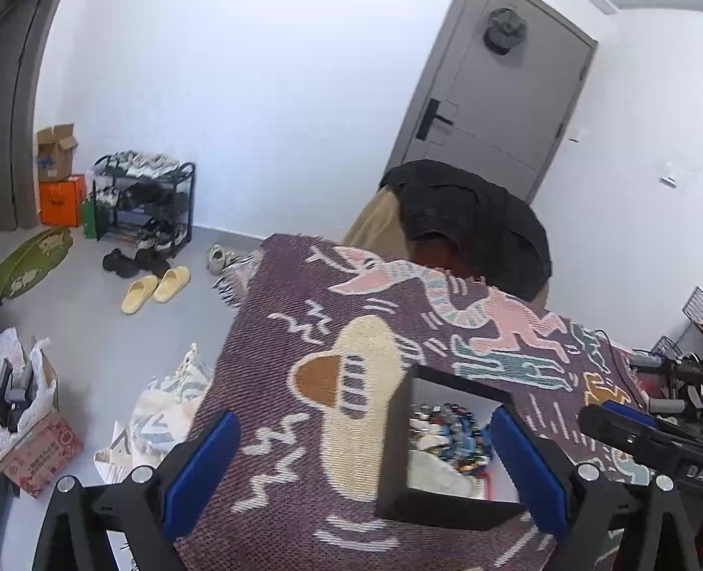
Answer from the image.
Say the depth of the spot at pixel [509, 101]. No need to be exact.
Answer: about 134 cm
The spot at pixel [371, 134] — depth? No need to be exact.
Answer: about 150 cm
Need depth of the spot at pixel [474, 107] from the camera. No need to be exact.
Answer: about 138 cm
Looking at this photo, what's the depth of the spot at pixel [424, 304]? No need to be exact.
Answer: about 45 cm
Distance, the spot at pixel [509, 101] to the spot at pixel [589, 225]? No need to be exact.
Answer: about 79 cm
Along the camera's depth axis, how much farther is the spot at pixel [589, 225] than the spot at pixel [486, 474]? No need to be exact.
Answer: about 94 cm
